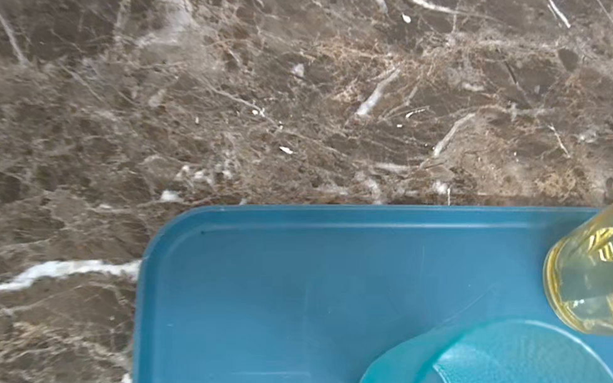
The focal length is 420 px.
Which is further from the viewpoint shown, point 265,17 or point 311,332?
point 265,17

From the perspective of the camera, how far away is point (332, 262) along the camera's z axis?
0.234 meters

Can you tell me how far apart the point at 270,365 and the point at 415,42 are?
0.696 feet

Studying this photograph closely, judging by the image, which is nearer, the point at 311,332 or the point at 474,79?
the point at 311,332

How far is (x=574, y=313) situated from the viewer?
0.713 feet

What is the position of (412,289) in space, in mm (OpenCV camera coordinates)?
(61, 53, 232)

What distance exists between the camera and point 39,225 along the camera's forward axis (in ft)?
0.778

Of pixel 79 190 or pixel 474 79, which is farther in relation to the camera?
pixel 474 79

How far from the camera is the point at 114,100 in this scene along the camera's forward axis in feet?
0.856

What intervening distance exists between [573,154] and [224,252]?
0.778 feet

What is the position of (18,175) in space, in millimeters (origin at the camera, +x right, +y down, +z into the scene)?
(-147, -5, 245)

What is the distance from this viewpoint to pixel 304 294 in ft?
0.747

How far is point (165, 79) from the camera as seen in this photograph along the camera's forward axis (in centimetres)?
26.7

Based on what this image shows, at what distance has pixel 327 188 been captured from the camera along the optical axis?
0.831ft

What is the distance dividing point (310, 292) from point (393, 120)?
0.116 m

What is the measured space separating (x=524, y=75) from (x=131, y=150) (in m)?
0.256

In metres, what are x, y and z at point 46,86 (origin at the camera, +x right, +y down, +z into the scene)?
(-0.139, -0.051, 0.260)

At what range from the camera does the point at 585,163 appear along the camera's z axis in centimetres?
27.1

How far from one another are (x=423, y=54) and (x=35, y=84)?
228 mm

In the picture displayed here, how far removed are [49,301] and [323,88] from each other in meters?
0.185

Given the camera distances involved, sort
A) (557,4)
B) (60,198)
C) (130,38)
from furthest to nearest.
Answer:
(557,4), (130,38), (60,198)

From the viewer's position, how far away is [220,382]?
21.2 centimetres

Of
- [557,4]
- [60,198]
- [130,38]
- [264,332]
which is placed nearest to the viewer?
[264,332]
